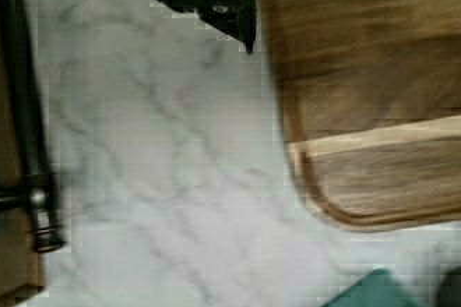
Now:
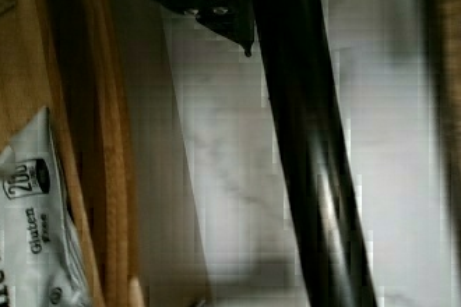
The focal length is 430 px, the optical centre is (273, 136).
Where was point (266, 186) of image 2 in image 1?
[179, 112]
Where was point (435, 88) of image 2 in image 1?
[270, 58]
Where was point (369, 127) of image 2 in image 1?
[235, 80]
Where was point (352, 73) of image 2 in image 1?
[226, 51]
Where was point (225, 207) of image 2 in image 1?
[157, 123]
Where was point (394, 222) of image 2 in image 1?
[249, 131]
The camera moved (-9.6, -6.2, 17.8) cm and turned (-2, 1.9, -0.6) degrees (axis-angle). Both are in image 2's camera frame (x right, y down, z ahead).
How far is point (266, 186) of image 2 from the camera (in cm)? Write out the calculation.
In image 1: (179, 112)
Lens distortion: small
Without the rotation = (179, 112) rotated by (2, -1.9, 0.6) degrees = (164, 96)
Disparity in x = 164 − 266 = -102 px
Pixels from centre = 164 − 273 = -109 px
Depth = (focal length × move right − pixels from centre × move ahead) / disparity = (430 × (-9.6) − (-109) × 17.8) / (-102) = (-4128 − (-1940.2)) / (-102) = -2187.8 / (-102) = 21.4 cm
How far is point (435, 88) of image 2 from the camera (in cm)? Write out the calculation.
In image 1: (270, 58)
Lens distortion: small
Without the rotation = (270, 58) rotated by (2, -1.9, 0.6) degrees = (257, 42)
Disparity in x = 257 − 435 = -178 px
Pixels from centre = 257 − 273 = -16 px
Depth = (focal length × move right − pixels from centre × move ahead) / disparity = (430 × (-9.6) − (-16) × 17.8) / (-178) = (-4128 − (-284.8)) / (-178) = -3843.2 / (-178) = 21.6 cm
